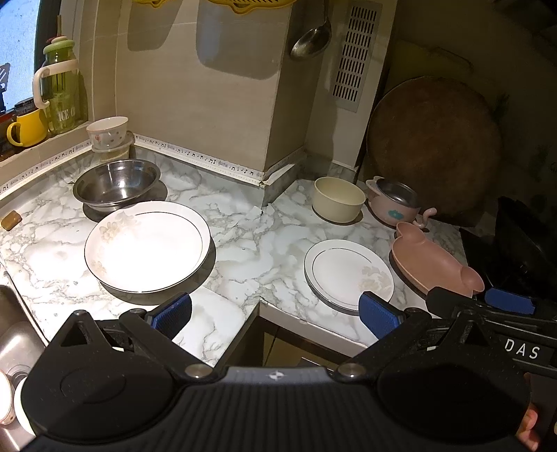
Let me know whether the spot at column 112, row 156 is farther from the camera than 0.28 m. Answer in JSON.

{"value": true}

